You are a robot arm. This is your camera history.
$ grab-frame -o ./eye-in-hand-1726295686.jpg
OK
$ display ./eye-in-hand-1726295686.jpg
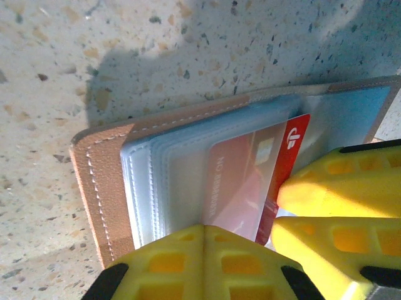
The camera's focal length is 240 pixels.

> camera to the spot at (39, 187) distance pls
By my estimate, the spot at (39, 187) is 63 millimetres from the camera.
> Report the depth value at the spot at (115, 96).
Relative to the camera, the spot at (115, 96) sits at a depth of 62 millimetres.
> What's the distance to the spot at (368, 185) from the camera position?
The spot at (368, 185) has a depth from the camera of 100 millimetres.
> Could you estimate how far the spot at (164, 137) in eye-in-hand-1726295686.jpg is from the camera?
Relative to the camera, the spot at (164, 137) in eye-in-hand-1726295686.jpg sits at a depth of 68 millimetres.
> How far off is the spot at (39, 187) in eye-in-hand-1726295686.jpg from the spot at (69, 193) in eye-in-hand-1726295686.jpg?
The distance of the spot at (69, 193) in eye-in-hand-1726295686.jpg from the spot at (39, 187) in eye-in-hand-1726295686.jpg is about 8 millimetres.
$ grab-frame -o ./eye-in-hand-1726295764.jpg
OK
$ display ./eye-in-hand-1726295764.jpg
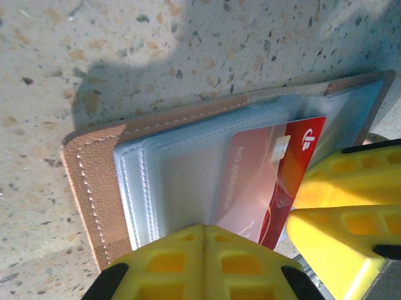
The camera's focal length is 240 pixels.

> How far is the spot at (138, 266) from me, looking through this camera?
In this image, the depth of the spot at (138, 266) is roughly 63 millimetres.
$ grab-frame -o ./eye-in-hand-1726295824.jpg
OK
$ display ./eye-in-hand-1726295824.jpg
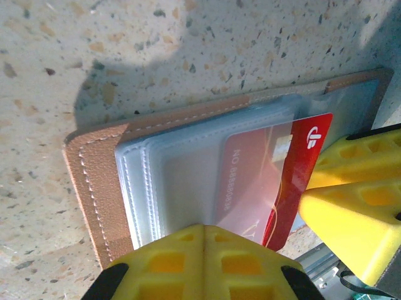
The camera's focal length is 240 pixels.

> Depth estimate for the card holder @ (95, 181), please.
The card holder @ (95, 181) sits 69 millimetres from the camera.
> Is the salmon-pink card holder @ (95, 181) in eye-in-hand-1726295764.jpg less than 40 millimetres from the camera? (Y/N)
N
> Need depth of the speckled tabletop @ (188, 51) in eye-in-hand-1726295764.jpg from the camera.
Relative to the camera, the speckled tabletop @ (188, 51) in eye-in-hand-1726295764.jpg sits at a depth of 66 millimetres.
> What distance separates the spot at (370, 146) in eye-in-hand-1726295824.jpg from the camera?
Along the camera's viewing axis, the spot at (370, 146) in eye-in-hand-1726295824.jpg is 122 millimetres out.
